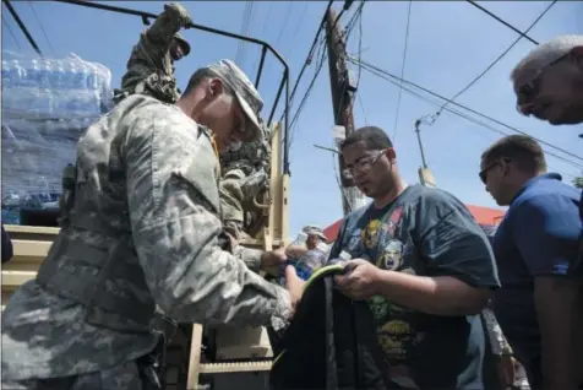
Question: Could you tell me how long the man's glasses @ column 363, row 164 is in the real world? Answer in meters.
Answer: 0.13 m

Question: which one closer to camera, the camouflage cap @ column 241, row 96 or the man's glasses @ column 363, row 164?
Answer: the camouflage cap

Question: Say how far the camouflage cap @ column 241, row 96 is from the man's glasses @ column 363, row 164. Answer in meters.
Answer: 0.44 m

